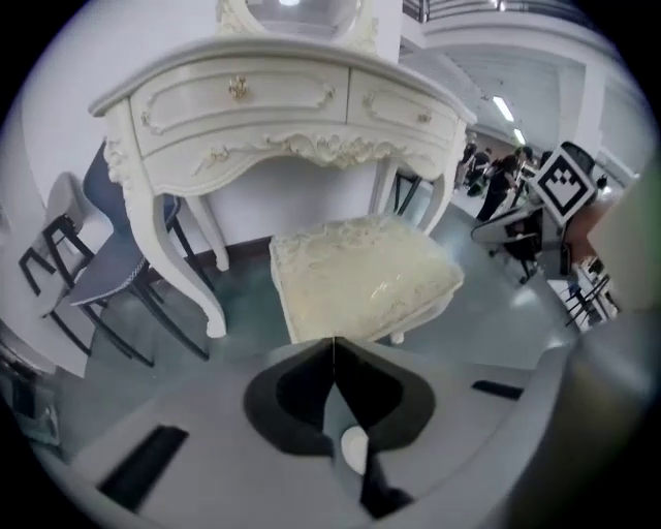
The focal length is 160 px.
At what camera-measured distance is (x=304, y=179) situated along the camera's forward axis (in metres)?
0.686

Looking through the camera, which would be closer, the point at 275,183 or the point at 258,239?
the point at 275,183

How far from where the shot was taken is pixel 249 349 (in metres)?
0.514

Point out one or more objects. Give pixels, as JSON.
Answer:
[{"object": "stool", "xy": [360, 273]}]

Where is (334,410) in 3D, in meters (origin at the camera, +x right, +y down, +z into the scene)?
(0.009, 0.485, 0.410)

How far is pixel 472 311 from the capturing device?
682 millimetres

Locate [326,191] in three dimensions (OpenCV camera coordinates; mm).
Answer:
(-24, -393, 778)

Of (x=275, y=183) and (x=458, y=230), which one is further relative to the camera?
(x=458, y=230)

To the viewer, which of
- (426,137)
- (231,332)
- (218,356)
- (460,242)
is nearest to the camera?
(426,137)

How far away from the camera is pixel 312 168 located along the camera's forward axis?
0.665 metres

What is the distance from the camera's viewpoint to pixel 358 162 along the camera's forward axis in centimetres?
32.5

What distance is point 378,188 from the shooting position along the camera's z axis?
83.2 cm

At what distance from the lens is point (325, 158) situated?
291 millimetres

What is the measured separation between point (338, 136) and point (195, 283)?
523 mm

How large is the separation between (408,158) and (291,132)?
30.6cm

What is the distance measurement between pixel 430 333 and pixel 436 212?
52.3 centimetres

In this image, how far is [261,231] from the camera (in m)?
0.779

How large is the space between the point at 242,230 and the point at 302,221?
1.059 feet
